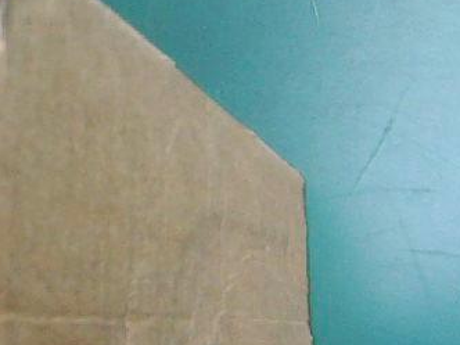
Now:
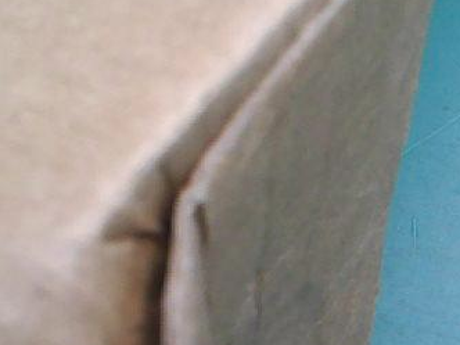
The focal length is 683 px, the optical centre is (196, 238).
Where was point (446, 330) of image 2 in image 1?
[364, 98]
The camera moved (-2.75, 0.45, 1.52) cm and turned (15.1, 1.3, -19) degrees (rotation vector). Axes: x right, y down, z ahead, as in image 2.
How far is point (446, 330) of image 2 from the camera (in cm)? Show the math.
Match in image 1: (364, 98)
Lens distortion: small
With the camera's turn undone = (364, 98) rotated by (-15.1, -1.3, 19) degrees = (353, 336)
Shift in x = 353 - 446 = -93 px
Pixels from centre = 353 - 196 = 157 px
Depth = (focal length × move right - pixels from centre × move ahead) / shift = (683 × (-2.75) - 157 × 1.52) / (-93) = (-1878.25 - 238.64) / (-93) = -2116.89 / (-93) = 22.8 cm
